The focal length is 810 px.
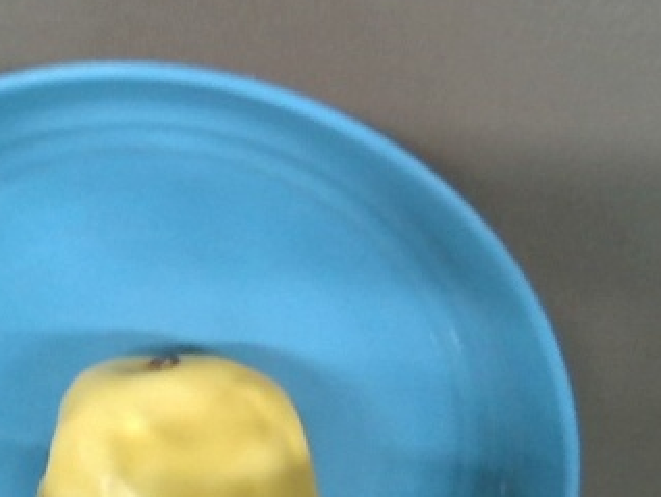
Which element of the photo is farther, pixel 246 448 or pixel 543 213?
pixel 543 213

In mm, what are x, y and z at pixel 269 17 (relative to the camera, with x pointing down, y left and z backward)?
(-50, 14, -174)

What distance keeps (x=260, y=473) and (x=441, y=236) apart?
0.211 feet

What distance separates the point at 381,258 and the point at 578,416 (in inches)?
2.71

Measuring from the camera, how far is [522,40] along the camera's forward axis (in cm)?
18.2

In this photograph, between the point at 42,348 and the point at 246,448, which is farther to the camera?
the point at 42,348

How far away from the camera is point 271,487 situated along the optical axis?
0.539ft

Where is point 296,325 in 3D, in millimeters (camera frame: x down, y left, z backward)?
(18, 8, -192)

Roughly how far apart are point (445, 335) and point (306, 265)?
0.121ft

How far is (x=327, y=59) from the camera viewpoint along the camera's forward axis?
17.8 centimetres

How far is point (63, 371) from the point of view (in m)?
0.189

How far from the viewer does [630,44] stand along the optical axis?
0.607 ft

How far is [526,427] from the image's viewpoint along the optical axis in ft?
0.634

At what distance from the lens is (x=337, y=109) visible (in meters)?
0.181

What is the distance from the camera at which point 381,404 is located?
0.652 feet

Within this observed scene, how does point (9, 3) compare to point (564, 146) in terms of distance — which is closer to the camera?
point (9, 3)

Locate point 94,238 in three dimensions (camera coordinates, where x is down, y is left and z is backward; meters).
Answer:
(-0.002, 0.054, -0.181)

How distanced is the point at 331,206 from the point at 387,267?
2.0cm

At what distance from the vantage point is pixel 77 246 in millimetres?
181

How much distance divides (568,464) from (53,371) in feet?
0.395
